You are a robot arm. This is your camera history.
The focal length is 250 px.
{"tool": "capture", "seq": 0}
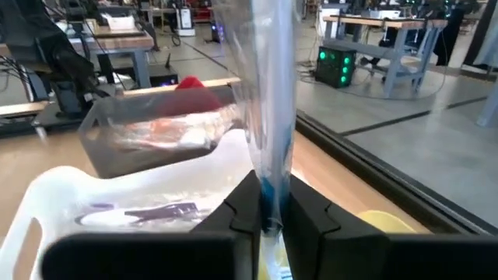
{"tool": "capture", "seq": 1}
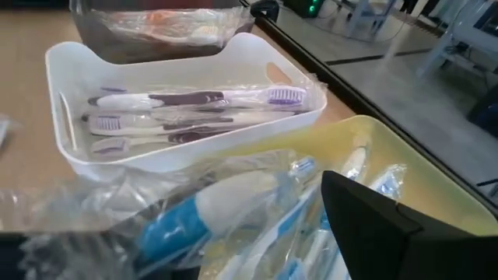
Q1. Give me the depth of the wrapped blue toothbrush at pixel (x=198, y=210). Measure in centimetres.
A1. Close to 8cm.

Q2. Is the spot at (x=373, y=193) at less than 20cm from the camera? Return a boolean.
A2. true

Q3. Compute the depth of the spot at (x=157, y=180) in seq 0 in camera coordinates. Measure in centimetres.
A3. About 25cm.

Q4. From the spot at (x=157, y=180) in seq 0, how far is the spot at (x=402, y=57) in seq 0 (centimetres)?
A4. The distance is about 362cm.

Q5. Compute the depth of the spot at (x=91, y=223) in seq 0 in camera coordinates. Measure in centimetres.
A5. 21cm from the camera.

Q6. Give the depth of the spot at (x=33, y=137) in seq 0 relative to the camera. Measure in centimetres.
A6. That's 43cm.

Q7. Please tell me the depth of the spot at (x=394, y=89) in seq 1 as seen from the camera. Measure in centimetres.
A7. Roughly 235cm from the viewpoint.

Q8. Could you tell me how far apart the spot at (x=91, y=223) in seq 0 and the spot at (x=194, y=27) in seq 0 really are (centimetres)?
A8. Straight line: 570cm.

